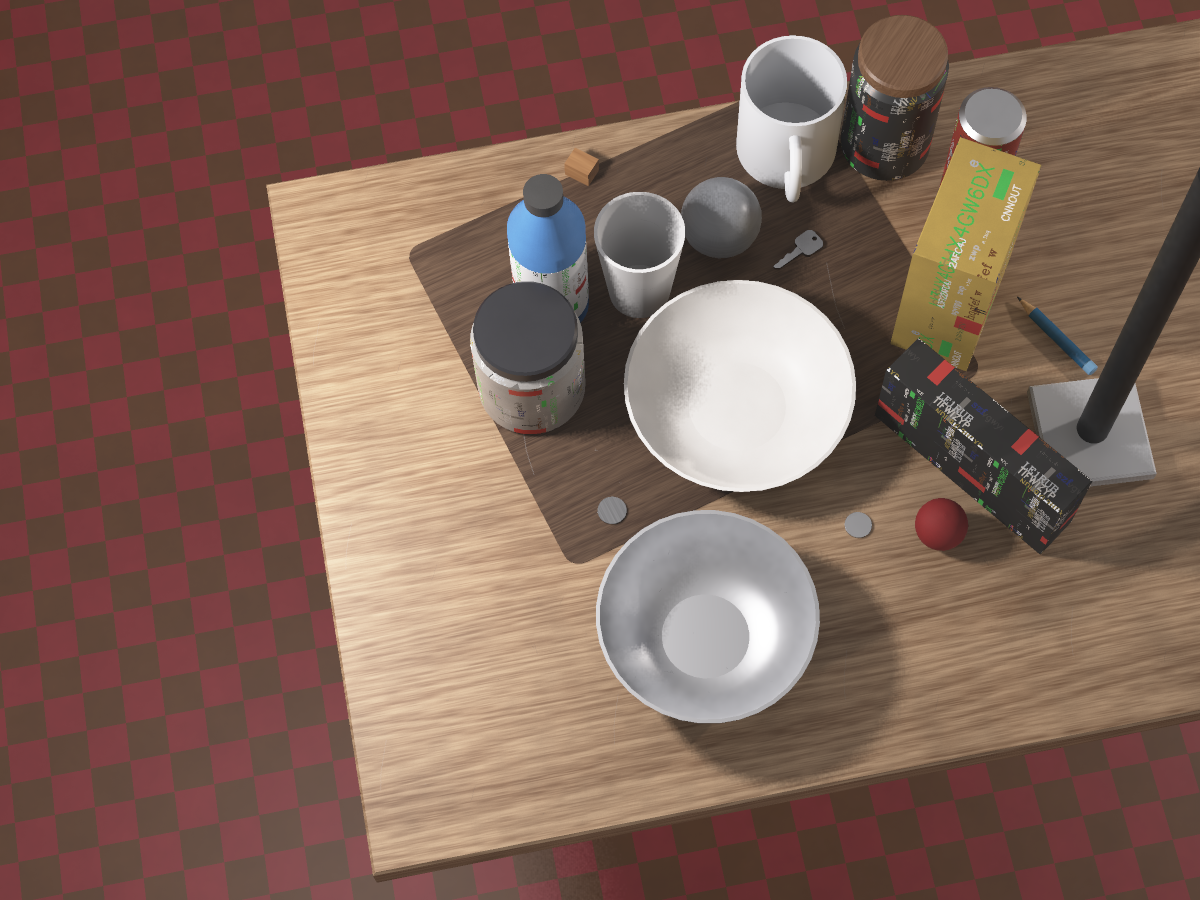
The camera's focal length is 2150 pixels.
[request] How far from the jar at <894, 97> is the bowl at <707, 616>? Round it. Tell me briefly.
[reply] ~0.4 m
